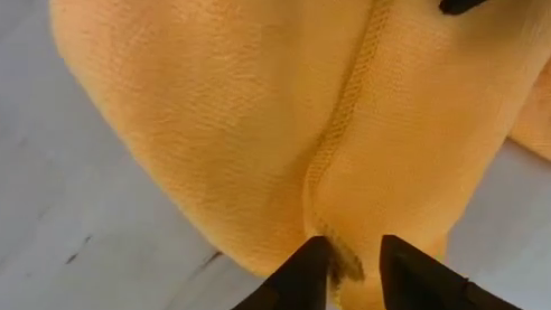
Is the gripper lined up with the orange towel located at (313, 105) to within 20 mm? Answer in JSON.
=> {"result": false}
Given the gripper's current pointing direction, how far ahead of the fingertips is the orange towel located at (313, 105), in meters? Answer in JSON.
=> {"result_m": 0.024}
